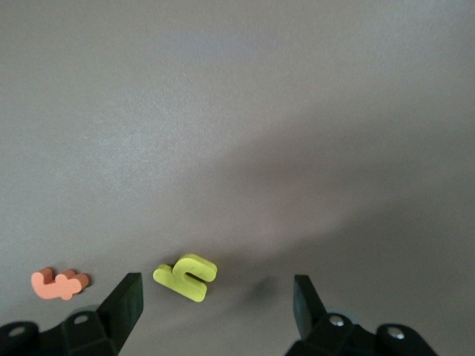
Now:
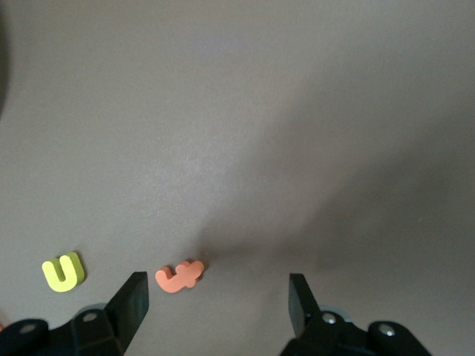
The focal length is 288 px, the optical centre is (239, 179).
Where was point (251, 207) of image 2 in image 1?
[157, 243]
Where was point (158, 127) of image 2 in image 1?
[91, 125]
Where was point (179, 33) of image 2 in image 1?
[148, 36]
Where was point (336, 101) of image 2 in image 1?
[276, 176]
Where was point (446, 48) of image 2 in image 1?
[393, 169]
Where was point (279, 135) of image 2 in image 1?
[210, 185]
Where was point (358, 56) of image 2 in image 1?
[313, 141]
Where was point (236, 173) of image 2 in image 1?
[154, 205]
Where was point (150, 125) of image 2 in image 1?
[82, 120]
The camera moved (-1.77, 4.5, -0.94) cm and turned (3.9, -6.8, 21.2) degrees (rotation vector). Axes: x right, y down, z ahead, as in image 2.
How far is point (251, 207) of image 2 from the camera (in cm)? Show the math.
Match in image 1: (157, 243)
Lens distortion: small
Without the rotation = (157, 243) rotated by (-3.9, 6.8, -21.2) degrees = (223, 281)
Parallax in y = 281 − 207 = 74 px
Pixels from centre = 281 − 179 = 102 px
Depth = (focal length × move down − pixels from centre × move ahead) / parallax = (288 × 4.5 − 102 × (-0.94)) / 74 = (1296 − (-95.88)) / 74 = 1391.88 / 74 = 18.8 cm
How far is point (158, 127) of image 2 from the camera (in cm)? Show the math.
Match in image 1: (91, 125)
Lens distortion: small
Without the rotation = (91, 125) rotated by (-3.9, 6.8, -21.2) degrees = (126, 195)
Parallax in y = 195 − 127 = 68 px
Pixels from centre = 195 − 179 = 16 px
Depth = (focal length × move down − pixels from centre × move ahead) / parallax = (288 × 4.5 − 16 × (-0.94)) / 68 = (1296 − (-15.04)) / 68 = 1311.04 / 68 = 19.3 cm
